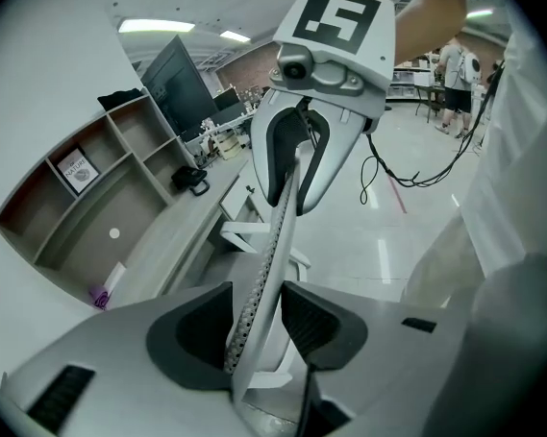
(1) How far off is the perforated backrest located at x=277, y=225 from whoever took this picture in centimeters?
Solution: 11.7
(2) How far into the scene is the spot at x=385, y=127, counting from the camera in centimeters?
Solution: 190.9
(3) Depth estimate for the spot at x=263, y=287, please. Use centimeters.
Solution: 10.4
